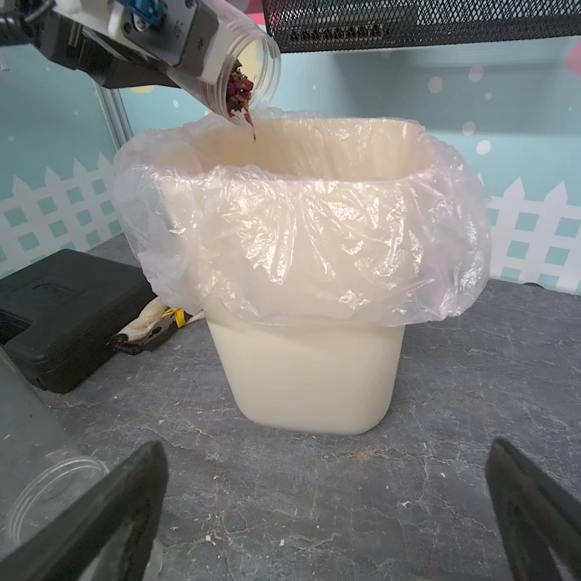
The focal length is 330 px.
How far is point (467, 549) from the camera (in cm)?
27.1
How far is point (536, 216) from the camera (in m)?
0.56
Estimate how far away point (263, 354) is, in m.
0.28
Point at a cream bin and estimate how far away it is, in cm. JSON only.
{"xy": [307, 372], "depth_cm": 28.5}
